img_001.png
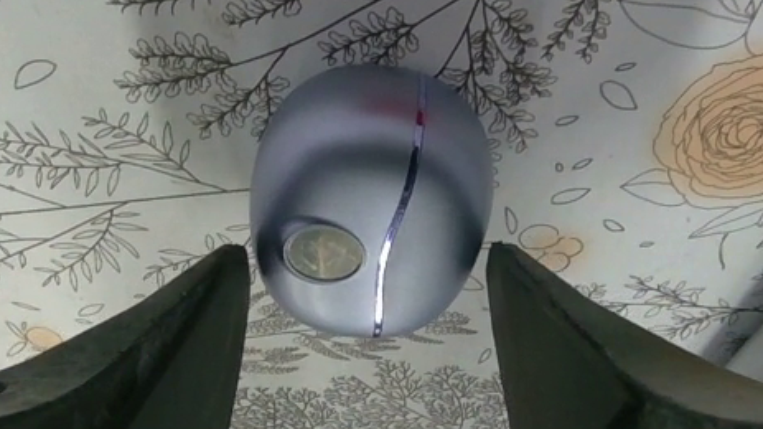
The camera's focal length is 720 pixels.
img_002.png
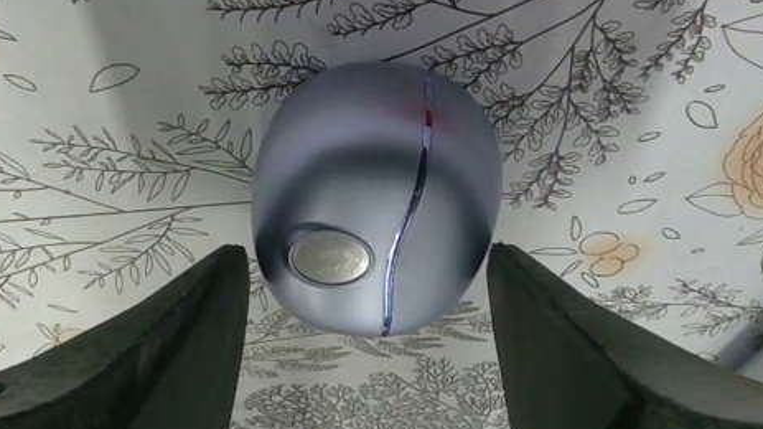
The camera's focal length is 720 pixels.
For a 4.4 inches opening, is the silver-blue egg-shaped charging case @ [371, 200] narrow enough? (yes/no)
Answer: Yes
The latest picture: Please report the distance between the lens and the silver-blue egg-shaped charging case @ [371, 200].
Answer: 5.1 inches
